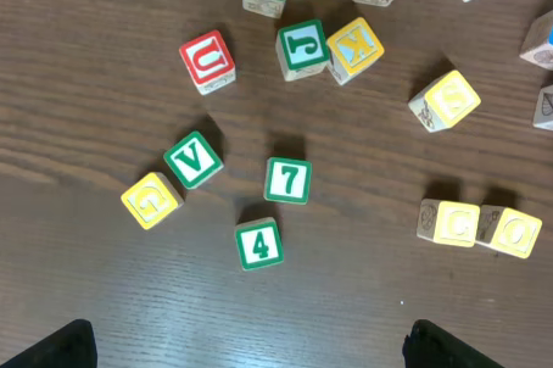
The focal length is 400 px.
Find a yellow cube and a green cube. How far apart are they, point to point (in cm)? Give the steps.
Yellow cube: pixel (151, 200), depth ~ 27.7 cm
Green cube: pixel (289, 172), depth ~ 27.6 cm
Offset across the image ~ 9.8 cm
Depth offset = 27.7 - 27.6 = 0.1 cm
Straight-line distance = sqrt(offset across the image**2 + depth offset**2) = sqrt(9.8**2 + 0.1**2) = 9.8 cm
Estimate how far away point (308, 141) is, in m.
0.305
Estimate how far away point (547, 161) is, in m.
0.307
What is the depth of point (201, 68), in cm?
27.2
